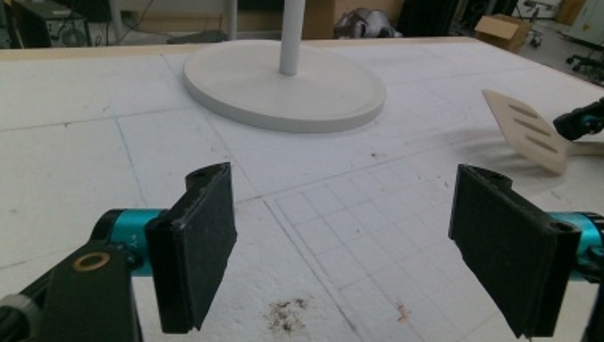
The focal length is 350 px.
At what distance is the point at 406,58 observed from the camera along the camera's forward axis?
1.656 ft

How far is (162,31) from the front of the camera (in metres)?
2.285

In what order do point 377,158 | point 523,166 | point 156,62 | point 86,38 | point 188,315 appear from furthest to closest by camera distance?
point 86,38, point 156,62, point 523,166, point 377,158, point 188,315

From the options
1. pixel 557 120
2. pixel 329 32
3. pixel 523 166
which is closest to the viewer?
pixel 523 166

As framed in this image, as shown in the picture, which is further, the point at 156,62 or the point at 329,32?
the point at 329,32

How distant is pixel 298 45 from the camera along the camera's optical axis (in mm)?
346

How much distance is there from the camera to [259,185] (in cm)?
23.1

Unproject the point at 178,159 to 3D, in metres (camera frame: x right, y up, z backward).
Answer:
(-0.085, 0.008, -0.241)

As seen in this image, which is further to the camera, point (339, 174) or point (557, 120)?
point (557, 120)

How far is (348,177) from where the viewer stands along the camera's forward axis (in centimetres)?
25.1

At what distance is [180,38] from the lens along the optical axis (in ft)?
7.203

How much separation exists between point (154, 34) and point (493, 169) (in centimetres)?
245.2

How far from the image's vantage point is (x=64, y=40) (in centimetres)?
137.8

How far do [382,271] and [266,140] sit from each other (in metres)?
0.139

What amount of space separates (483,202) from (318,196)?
5.73 inches

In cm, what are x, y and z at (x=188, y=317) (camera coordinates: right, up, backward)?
(-2.4, -3.1, -7.3)

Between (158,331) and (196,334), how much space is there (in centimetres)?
1.6

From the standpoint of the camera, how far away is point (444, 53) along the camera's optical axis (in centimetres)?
55.6

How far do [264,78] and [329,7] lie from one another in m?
2.054

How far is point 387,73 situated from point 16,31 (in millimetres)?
1573

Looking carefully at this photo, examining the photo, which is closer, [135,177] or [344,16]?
[135,177]

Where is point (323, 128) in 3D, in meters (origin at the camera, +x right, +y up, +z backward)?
(0.018, 0.037, -0.294)

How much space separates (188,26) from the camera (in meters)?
2.280
